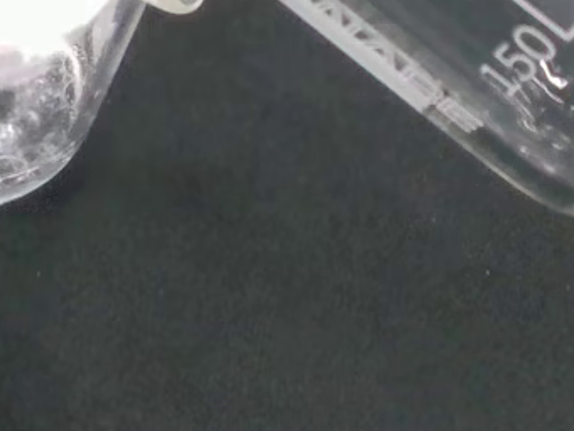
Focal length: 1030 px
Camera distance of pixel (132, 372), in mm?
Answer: Its depth is about 222 mm.
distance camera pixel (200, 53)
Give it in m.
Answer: About 0.259 m.
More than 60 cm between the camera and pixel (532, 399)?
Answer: no
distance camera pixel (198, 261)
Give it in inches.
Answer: 9.3 in.
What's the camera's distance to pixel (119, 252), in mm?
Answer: Around 231 mm.
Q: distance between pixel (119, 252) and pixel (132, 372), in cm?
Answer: Approximately 2.7 cm.
